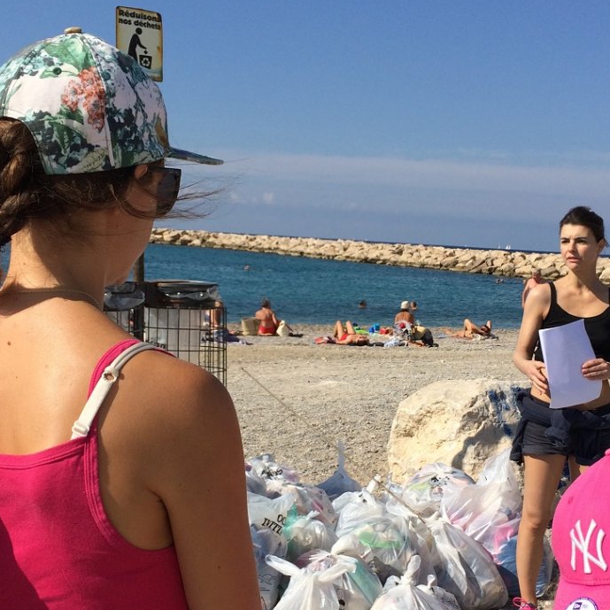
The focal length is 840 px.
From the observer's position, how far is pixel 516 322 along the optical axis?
92.9ft

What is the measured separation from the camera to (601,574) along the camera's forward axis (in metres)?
1.51

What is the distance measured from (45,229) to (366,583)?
2.57 m

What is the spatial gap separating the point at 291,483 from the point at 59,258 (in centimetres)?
328

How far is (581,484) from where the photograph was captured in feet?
5.43

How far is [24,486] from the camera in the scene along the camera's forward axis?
1.10 metres

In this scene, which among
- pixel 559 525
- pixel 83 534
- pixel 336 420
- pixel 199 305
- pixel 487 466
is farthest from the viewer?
pixel 336 420

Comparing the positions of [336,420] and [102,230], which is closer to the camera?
[102,230]

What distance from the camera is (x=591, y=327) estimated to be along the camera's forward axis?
12.5 feet

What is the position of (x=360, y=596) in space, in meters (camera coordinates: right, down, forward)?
(0.23, 1.19, 3.34)

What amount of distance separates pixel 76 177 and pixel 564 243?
3.13 m

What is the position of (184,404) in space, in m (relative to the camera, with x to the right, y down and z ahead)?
(-0.15, 0.12, 1.05)

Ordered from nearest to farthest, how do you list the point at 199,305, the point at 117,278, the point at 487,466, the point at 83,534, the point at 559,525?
the point at 83,534, the point at 117,278, the point at 559,525, the point at 199,305, the point at 487,466

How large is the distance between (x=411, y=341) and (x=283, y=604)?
15316 mm

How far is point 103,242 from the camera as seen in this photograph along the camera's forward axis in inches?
49.2

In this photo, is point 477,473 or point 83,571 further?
point 477,473

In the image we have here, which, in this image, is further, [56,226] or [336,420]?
[336,420]

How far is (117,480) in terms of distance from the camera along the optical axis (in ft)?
3.50

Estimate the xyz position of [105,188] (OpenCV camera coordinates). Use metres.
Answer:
(-0.29, -0.17, 1.23)

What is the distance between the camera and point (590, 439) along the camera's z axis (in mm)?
3637

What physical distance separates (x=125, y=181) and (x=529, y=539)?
9.39 ft

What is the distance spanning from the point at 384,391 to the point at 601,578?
7.17 metres

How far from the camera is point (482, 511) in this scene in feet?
13.8
